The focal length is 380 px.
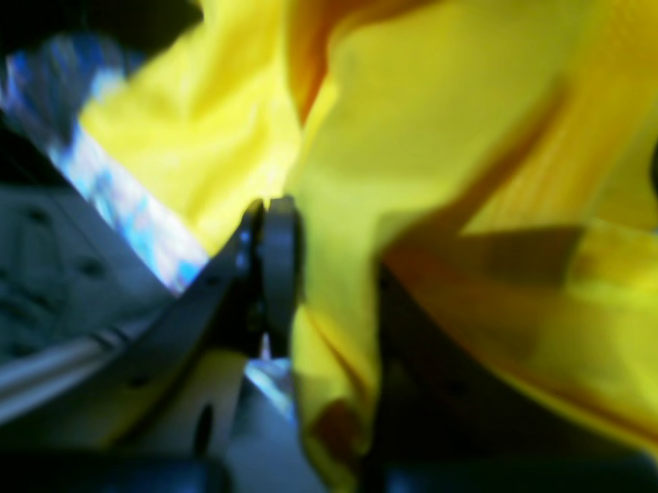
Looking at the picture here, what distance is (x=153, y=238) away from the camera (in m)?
0.23

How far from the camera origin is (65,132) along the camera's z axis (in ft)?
0.84

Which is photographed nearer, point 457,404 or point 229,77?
point 457,404

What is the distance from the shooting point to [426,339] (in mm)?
71

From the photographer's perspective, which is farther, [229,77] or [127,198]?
[127,198]

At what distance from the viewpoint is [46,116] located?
26.2 cm

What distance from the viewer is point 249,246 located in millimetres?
93

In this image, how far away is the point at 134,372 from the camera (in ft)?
0.19

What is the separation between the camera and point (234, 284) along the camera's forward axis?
0.09m

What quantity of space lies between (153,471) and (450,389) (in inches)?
1.69

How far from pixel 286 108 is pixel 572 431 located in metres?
0.16

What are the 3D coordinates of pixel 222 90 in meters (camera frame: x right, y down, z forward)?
(-0.054, -0.078, 0.184)

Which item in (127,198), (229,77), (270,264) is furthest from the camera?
(127,198)

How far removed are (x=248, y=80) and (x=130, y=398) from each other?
0.554ft

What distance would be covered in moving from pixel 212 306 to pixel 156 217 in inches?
7.20

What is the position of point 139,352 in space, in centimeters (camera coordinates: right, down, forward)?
(-3.3, 1.8, 6.1)

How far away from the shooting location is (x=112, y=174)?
0.24 m

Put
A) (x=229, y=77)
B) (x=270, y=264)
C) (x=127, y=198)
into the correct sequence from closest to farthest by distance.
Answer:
(x=270, y=264)
(x=229, y=77)
(x=127, y=198)

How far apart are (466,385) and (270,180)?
5.35 inches

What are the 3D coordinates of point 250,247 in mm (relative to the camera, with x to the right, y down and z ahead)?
(-20, 0, 93)

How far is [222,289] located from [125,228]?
0.662ft

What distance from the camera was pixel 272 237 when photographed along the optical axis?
0.302ft

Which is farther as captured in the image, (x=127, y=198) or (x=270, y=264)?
(x=127, y=198)
